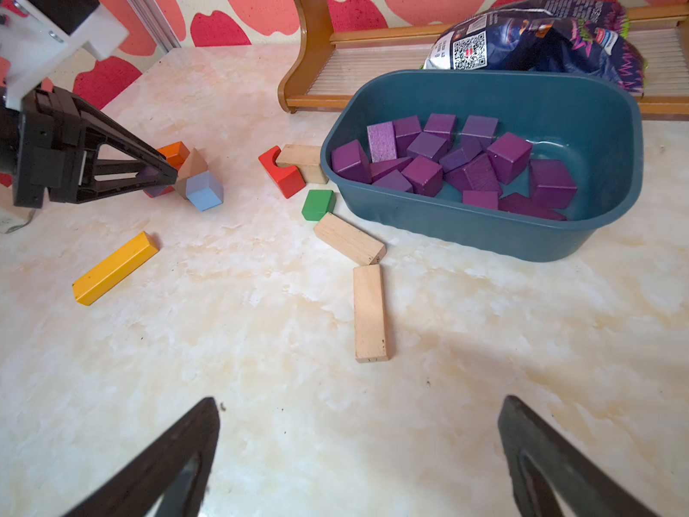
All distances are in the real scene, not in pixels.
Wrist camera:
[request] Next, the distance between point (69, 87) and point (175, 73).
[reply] 20.8 cm.
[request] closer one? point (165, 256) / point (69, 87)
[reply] Point (165, 256).
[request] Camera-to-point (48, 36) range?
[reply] 19.0 cm.
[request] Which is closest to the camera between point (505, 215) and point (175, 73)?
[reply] Point (505, 215).
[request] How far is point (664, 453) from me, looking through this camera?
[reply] 16.5 cm.
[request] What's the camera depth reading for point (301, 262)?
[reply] 29.8 cm.
